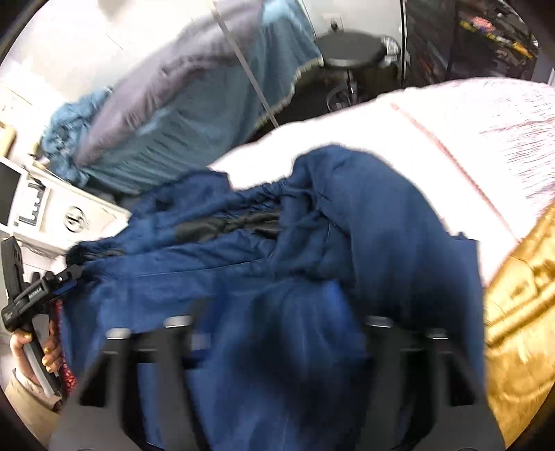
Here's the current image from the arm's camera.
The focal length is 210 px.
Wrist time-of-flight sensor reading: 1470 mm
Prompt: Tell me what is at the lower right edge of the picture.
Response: Mustard-yellow material, apparently fabric

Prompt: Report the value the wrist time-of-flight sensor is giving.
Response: The wrist time-of-flight sensor reads 1470 mm.

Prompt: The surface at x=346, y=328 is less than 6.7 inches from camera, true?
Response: Yes.

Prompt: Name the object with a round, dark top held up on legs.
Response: A black stool

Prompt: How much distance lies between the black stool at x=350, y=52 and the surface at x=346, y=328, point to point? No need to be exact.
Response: Around 37 inches.

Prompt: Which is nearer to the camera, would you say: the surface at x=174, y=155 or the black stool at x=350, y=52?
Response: The black stool at x=350, y=52.

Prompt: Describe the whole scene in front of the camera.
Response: A large, crumpled piece of navy blue fabric fills much of the view, lying on a pale surface. Behind it are a grey and blue-green cloth and a black stool, and there is mustard-yellow material on the right.

